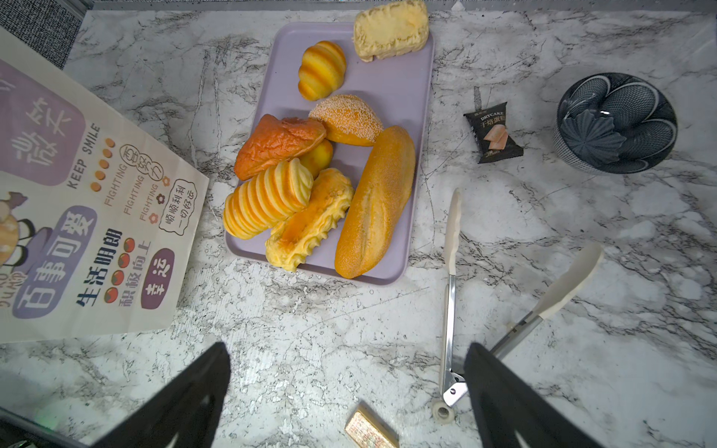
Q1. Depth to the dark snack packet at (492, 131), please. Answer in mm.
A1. Depth: 329 millimeters.

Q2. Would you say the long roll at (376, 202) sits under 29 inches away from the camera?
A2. Yes

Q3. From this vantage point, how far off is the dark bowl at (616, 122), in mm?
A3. About 310 millimeters.

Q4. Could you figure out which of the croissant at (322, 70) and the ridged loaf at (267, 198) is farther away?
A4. The croissant is farther.

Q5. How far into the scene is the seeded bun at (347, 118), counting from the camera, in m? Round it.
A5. 0.33 meters, roughly.

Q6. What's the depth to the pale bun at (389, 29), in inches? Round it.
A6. 14 inches.

